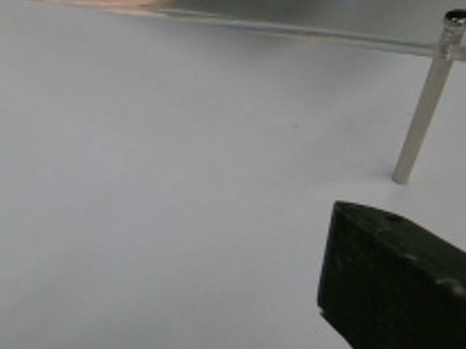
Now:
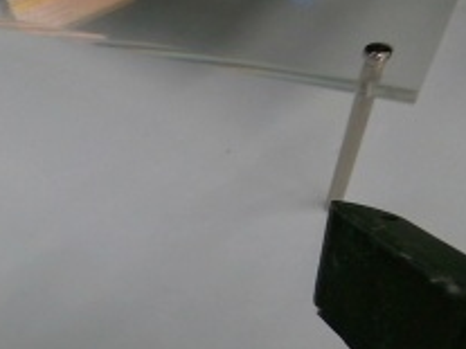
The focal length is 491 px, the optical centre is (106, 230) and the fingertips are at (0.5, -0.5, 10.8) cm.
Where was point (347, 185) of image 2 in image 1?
[417, 157]
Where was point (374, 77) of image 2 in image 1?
[454, 41]
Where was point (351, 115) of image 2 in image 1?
[427, 81]
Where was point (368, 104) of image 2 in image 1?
[445, 69]
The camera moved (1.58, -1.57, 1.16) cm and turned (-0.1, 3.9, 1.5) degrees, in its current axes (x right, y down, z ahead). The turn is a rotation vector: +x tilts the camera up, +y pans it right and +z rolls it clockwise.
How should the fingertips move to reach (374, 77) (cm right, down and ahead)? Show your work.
In image 1: (454, 41)
Lens distortion: small
Without the rotation = (454, 41) rotated by (0.1, -3.9, -1.5) degrees = (401, 40)
Parallax in y = 40 − 77 = -37 px
Pixels from centre = 40 − 230 = -190 px
Depth = (focal length × move down − pixels from centre × move ahead) / parallax = (491 × (-1.57) − (-190) × 1.16) / (-37) = (-770.87 − (-220.4)) / (-37) = -550.47 / (-37) = 14.9 cm
Right of the camera = (x − centre x) × depth / focal length = (374 − 106) × 14.9 / 491 = 8.1 cm
Down from the camera = (y − centre y) × depth / focal length = (77 − 230) × 14.9 / 491 = -4.6 cm
Offset = (right, down, depth) − fingertips = (8.1, -4.6, 14.9) − (0.5, -0.5, 10.8) = (7.6, -4.1, 4.1) cm
Is that point where the fingertips would close? no
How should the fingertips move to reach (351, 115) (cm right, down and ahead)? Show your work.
In image 1: (427, 81)
Lens distortion: small
Without the rotation = (427, 81) rotated by (0.1, -3.9, -1.5) degrees = (378, 78)
Parallax in y = 78 − 115 = -37 px
Pixels from centre = 78 − 230 = -152 px
Depth = (focal length × move down − pixels from centre × move ahead) / parallax = (491 × (-1.57) − (-152) × 1.16) / (-37) = (-770.87 − (-176.32)) / (-37) = -594.55 / (-37) = 16.1 cm
Right of the camera = (x − centre x) × depth / focal length = (351 − 106) × 16.1 / 491 = 8.0 cm
Down from the camera = (y − centre y) × depth / focal length = (115 − 230) × 16.1 / 491 = -3.8 cm
Offset = (right, down, depth) − fingertips = (8.0, -3.8, 16.1) − (0.5, -0.5, 10.8) = (7.5, -3.3, 5.3) cm
Is that point where the fingertips would close? no
